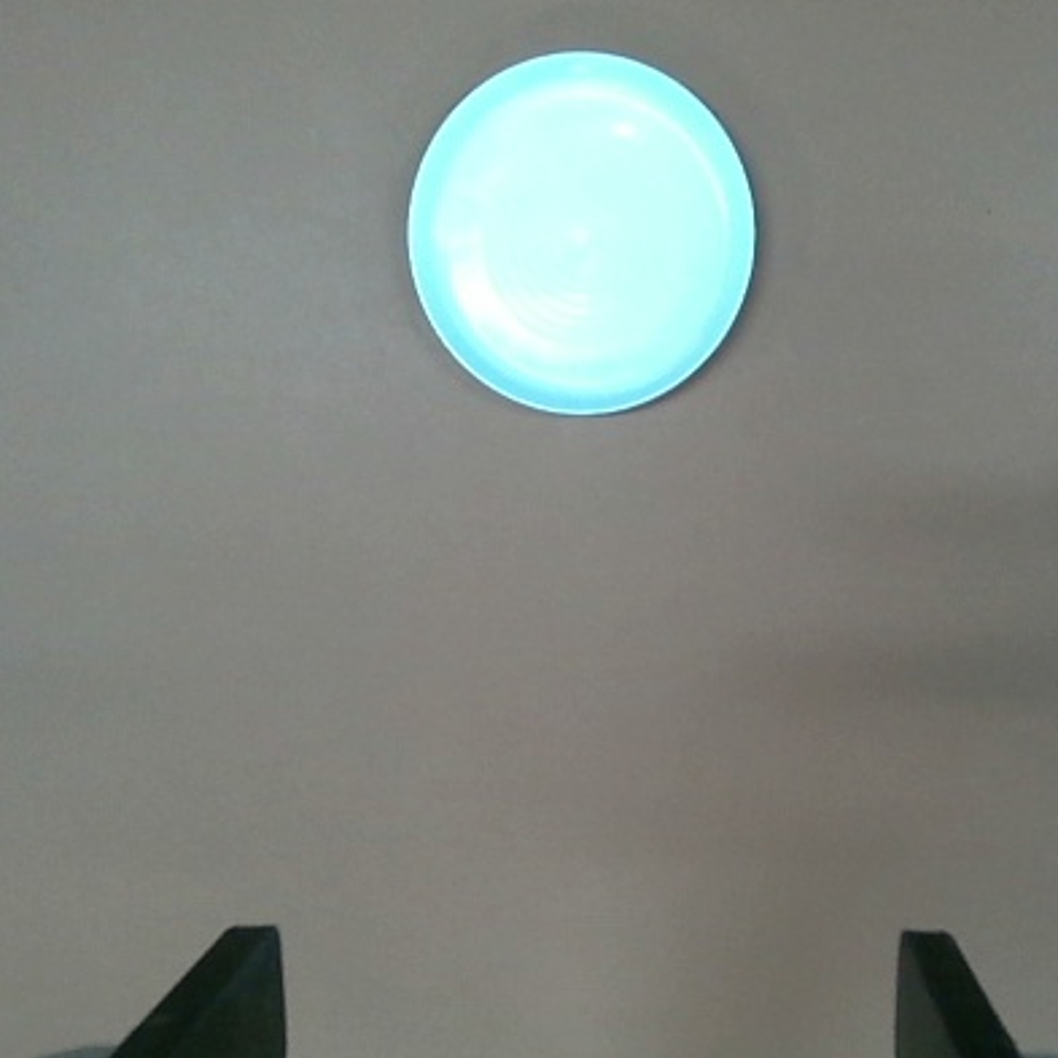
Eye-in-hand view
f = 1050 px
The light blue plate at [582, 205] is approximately 0.185 m in width.
